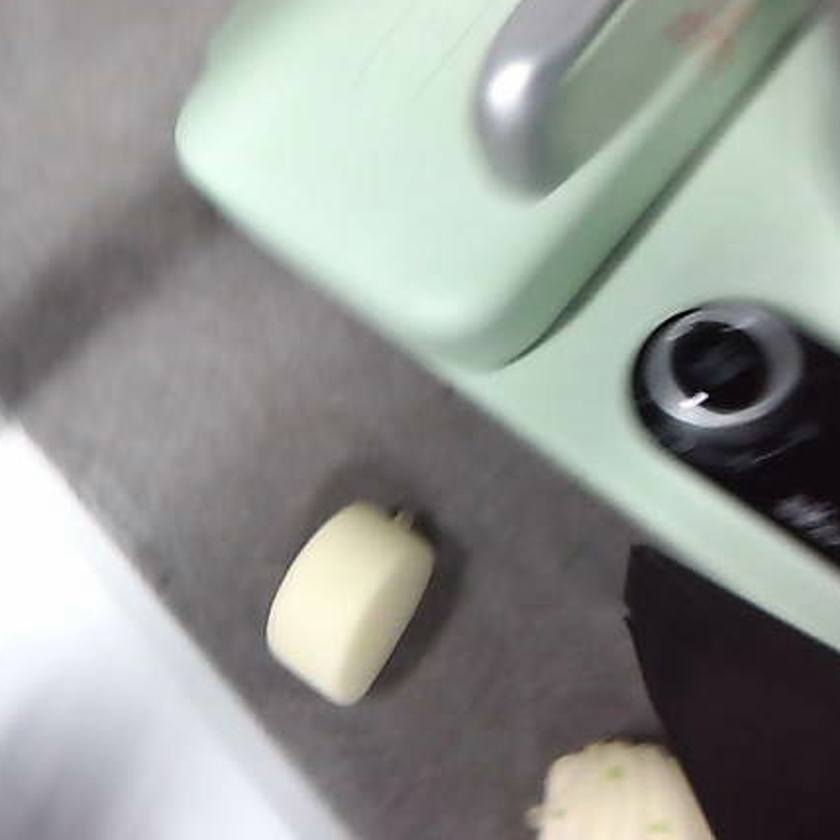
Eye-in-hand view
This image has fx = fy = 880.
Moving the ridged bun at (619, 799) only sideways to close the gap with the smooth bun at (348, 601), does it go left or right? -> Left
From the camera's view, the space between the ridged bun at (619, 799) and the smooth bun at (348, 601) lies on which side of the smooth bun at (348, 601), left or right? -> Right
